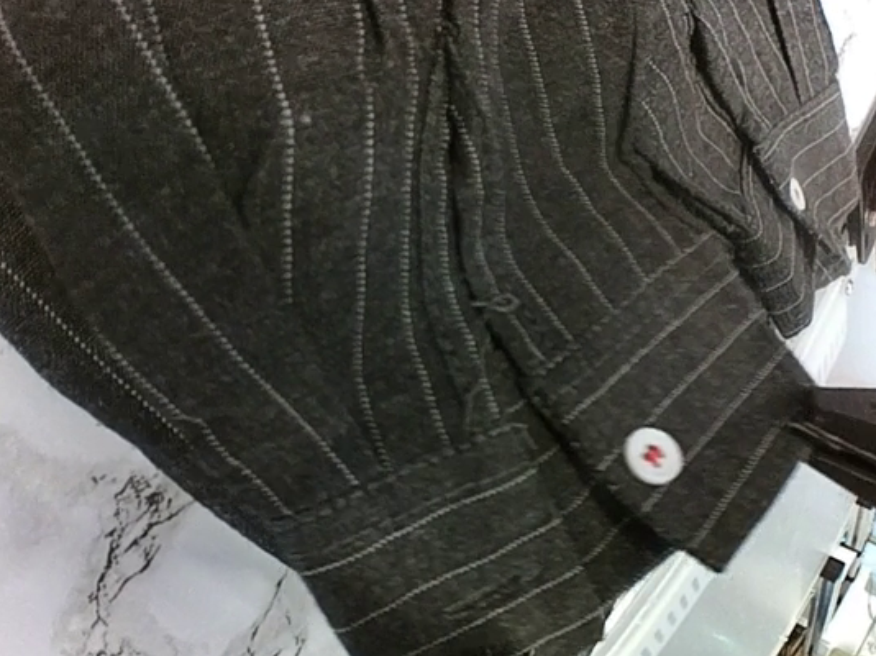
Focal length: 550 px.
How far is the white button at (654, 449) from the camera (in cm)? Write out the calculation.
Actual span ~ 1.1 cm
Edges: (654, 428), (654, 484)
Span in the image = 484 - 428 = 56 px
Depth = focal length * actual span / span in the image = 550 * 1.1 / 56 = 10.8 cm
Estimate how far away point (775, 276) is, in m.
0.151
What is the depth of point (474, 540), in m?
0.094
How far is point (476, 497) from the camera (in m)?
0.096
